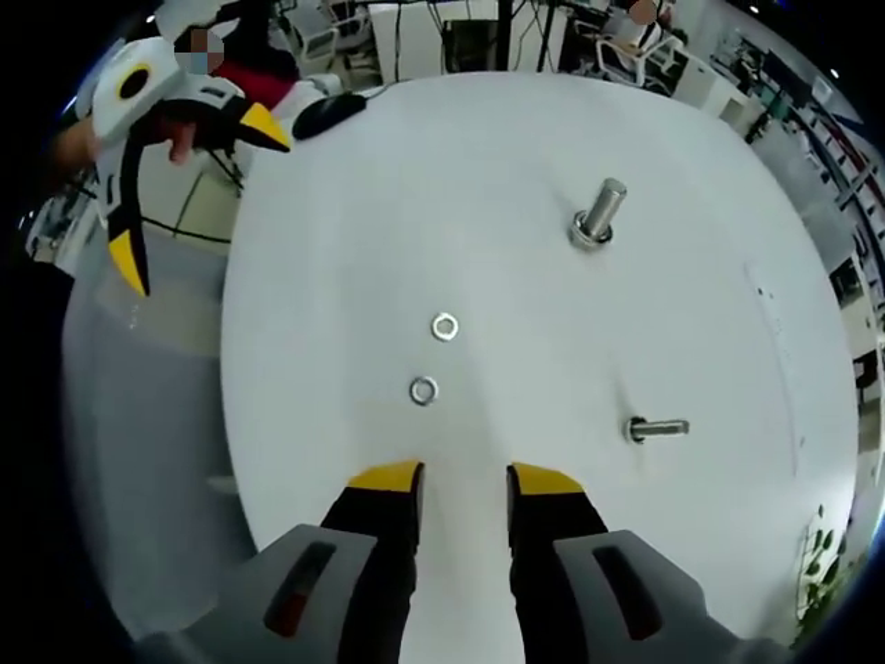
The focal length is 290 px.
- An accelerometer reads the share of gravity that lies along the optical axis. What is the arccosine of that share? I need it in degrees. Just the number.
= 19
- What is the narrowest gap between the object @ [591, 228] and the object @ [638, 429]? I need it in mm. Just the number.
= 130
